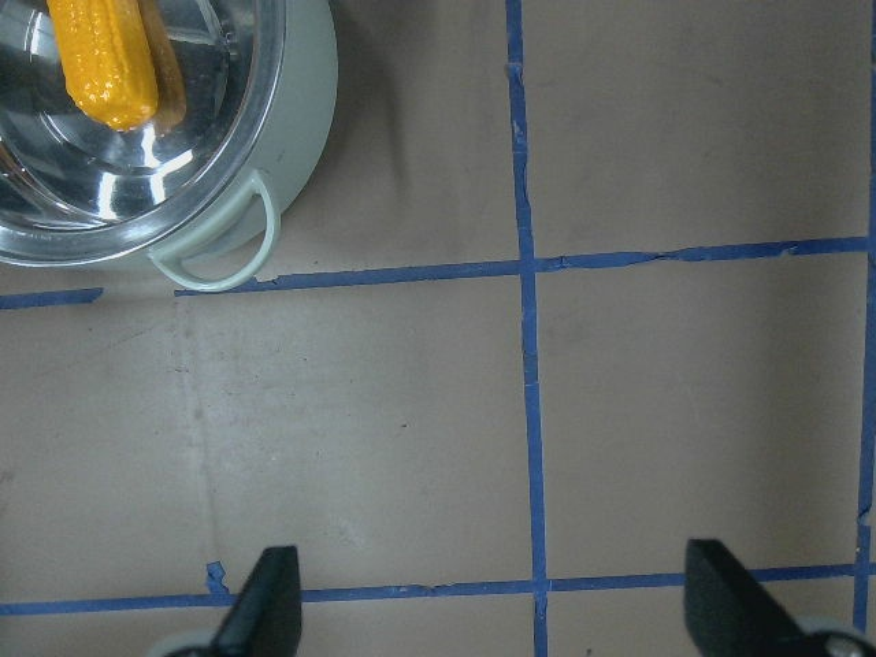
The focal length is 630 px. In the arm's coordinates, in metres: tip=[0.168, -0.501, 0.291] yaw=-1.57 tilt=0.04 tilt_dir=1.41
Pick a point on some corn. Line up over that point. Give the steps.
Corn: at (107, 67)
Spot straight below the gripper: (476, 375)
Offset right in the picture: about -0.197 m
Offset up in the picture: about 0.185 m
Picture right, in the arm's axes = (cos(yaw), sin(yaw)) = (cos(-1.57), sin(-1.57)) = (0.001, -1.000)
Picture up, in the arm's axes = (-sin(yaw), cos(yaw)) = (1.000, 0.001)
Move = offset right * picture right + offset up * picture up = -0.197 * (0.001, -1.000) + 0.185 * (1.000, 0.001) = (0.185, 0.197) m
Target = tip + move = (0.168, -0.501) + (0.185, 0.197) = (0.353, -0.304) m
Distance to move = sqrt(0.185^2 + 0.197^2) = 0.270 m
Lined up before the move (within 0.02 m)? 0.270 >= 0.02, so no
